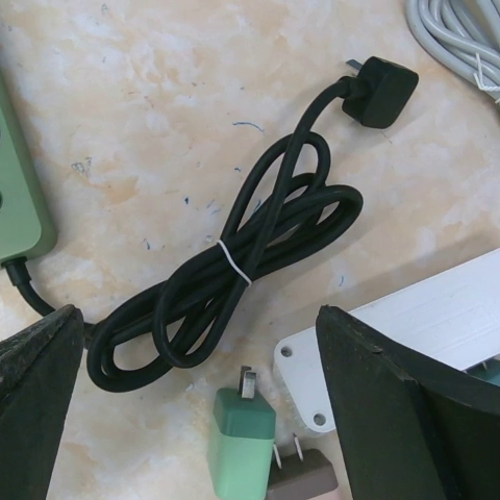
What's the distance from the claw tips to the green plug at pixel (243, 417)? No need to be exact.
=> 9 centimetres
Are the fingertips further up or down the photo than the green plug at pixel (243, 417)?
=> Up
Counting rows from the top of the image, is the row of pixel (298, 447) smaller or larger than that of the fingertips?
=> Larger
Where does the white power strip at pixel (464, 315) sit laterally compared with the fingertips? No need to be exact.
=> 13 centimetres right
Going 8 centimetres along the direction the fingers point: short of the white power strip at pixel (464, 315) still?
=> No
